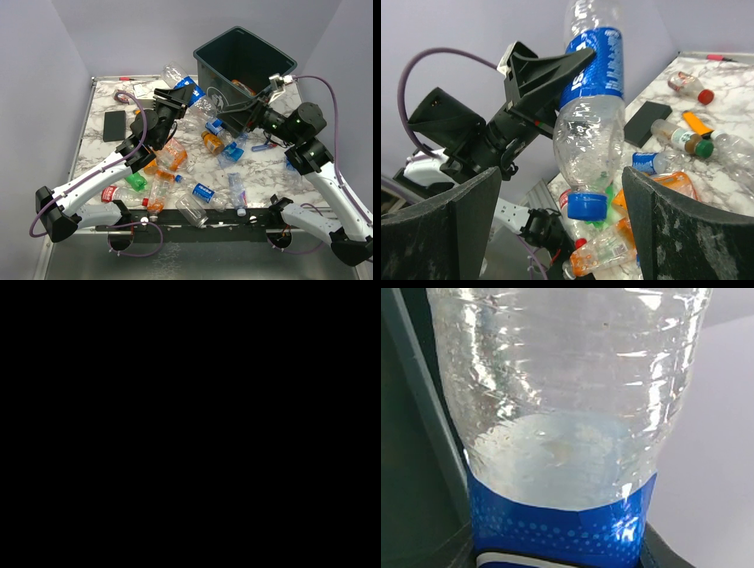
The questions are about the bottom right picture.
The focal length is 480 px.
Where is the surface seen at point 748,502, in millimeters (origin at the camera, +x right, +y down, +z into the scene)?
(293, 119, 750)

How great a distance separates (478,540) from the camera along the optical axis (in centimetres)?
11.5

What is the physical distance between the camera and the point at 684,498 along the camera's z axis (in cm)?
77.3

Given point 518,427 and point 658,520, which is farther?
point 658,520

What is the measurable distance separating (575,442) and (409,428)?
233 mm

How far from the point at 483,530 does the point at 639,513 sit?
36 mm

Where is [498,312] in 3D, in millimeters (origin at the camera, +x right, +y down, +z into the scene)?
(-15, -26, 109)

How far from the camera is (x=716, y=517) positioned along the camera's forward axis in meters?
0.749

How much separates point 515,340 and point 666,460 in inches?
28.53

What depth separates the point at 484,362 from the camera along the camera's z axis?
0.108 metres

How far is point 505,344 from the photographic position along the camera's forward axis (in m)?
0.108

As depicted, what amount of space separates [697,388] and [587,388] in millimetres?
780

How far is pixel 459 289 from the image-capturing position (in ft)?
0.366

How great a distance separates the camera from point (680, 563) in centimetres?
9.9

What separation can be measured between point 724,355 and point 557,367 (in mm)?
825

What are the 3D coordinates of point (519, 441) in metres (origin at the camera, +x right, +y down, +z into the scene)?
(-0.010, 0.003, 0.101)

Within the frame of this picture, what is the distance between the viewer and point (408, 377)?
296 mm

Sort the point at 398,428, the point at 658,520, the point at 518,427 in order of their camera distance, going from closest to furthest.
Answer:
the point at 518,427 < the point at 398,428 < the point at 658,520

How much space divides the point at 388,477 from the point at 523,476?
24.5 centimetres

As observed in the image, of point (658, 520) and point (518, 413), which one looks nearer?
point (518, 413)

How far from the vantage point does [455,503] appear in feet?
1.034

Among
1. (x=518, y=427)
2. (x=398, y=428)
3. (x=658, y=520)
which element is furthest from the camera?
(x=658, y=520)
